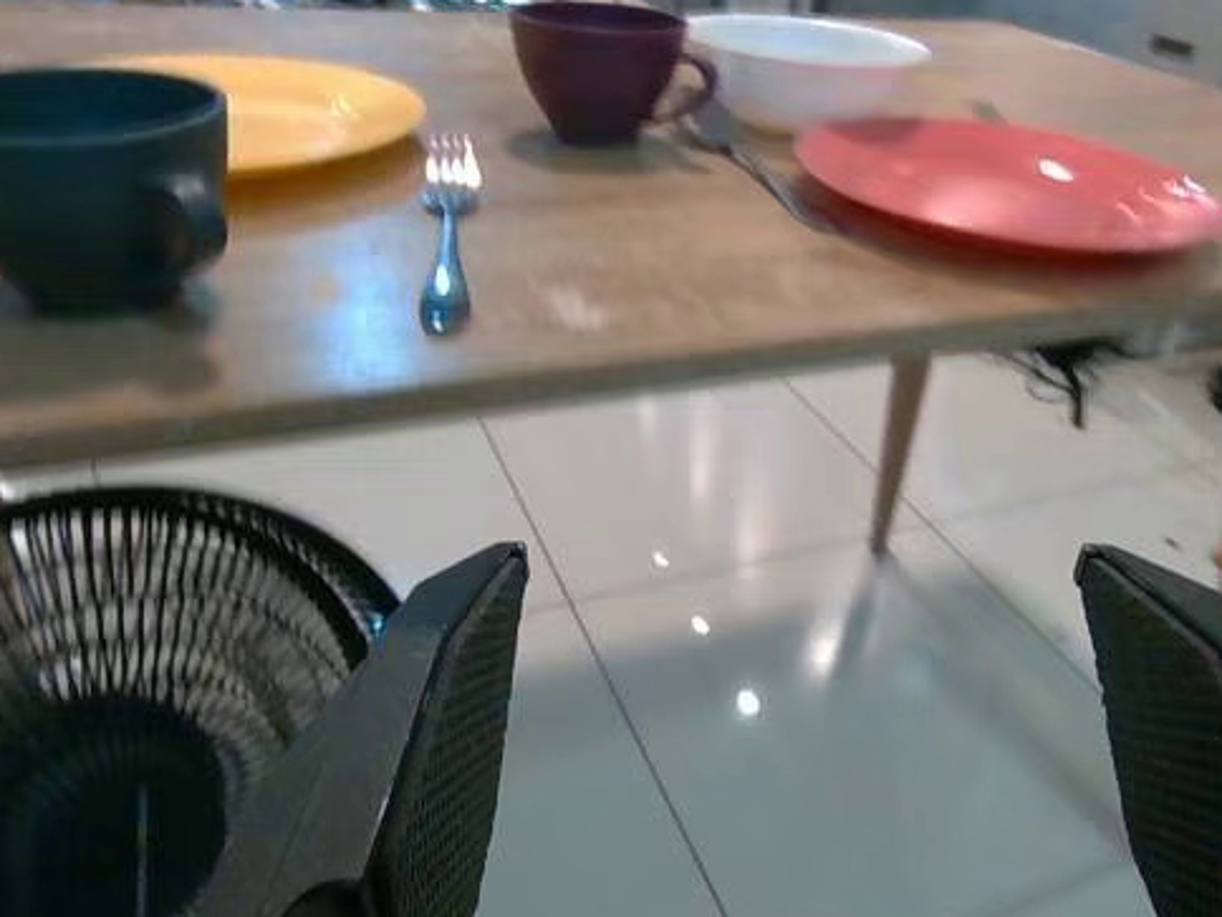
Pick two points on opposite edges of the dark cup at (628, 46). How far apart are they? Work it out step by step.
True size ≈ 8.7 cm
Edge pixels: (532, 95), (682, 20)
Apparent size = √((682 − 532)² + (95 − 20)²) = 168 px
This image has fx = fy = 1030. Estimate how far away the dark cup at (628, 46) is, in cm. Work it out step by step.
Depth = focal length × true size ÷ apparent size = 1030 × 8.7 ÷ 168 = 53.3 cm
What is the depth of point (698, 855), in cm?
94.3
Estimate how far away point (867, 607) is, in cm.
125.3
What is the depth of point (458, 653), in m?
0.084
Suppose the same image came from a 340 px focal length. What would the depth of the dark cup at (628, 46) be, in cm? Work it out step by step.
Depth = focal length × true size ÷ apparent size = 340 × 8.7 ÷ 168 = 17.6 cm
